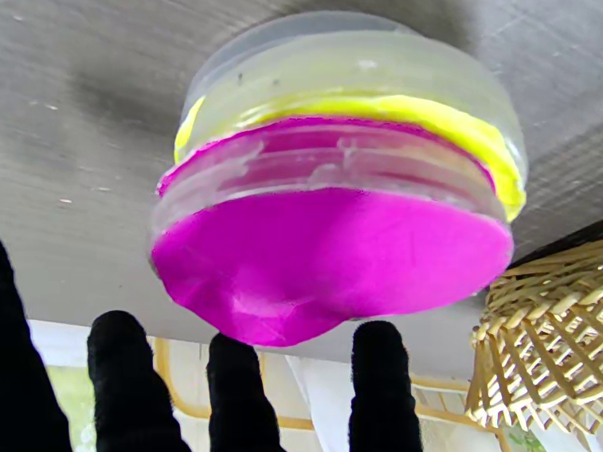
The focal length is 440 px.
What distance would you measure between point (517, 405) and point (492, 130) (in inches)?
6.33

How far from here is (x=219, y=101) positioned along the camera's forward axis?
97 millimetres

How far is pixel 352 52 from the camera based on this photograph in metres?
0.090

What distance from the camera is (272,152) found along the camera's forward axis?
82 mm

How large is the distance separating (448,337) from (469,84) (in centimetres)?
34.4

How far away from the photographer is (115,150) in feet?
0.501

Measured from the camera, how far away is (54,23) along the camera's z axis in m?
0.107

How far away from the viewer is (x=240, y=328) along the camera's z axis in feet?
0.421

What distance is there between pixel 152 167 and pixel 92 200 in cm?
4.1

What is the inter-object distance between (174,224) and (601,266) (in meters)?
0.197

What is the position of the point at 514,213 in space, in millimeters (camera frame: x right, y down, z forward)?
(53, -3, 119)

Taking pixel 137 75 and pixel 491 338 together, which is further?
pixel 491 338

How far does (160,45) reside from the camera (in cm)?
11.5

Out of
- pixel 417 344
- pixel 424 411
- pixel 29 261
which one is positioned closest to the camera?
pixel 29 261

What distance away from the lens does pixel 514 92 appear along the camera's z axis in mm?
140

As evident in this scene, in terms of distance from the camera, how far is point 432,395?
0.621 m

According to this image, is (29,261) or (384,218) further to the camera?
(29,261)

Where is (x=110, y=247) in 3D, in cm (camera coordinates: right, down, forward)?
(-10.3, 1.1, 22.2)

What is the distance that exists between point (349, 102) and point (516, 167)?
0.042 metres

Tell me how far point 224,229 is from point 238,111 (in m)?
0.025

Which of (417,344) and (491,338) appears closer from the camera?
(491,338)

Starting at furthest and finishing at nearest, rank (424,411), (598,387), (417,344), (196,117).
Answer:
1. (424,411)
2. (417,344)
3. (598,387)
4. (196,117)

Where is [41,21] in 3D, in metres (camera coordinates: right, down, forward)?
(-0.067, -0.053, 0.106)
